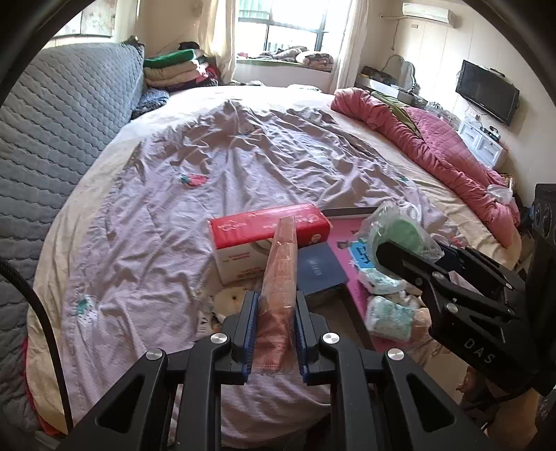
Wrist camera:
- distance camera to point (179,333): 0.255 m
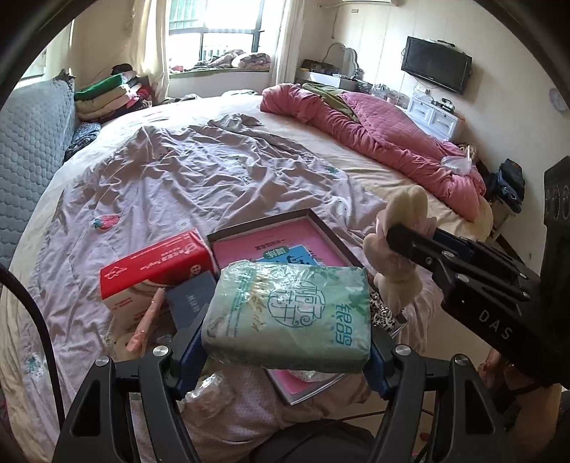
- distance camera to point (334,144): 0.869 m
